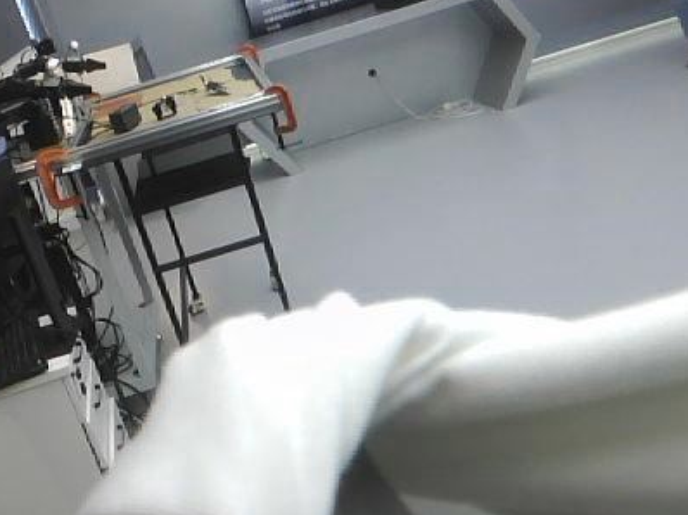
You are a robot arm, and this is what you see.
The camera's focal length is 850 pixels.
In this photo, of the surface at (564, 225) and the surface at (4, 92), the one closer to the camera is the surface at (4, 92).
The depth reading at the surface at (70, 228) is 3.1 meters.
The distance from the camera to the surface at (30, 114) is 2.8 meters.
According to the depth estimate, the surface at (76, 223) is 3.0 meters from the camera.
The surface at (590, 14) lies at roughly 6.0 meters from the camera.
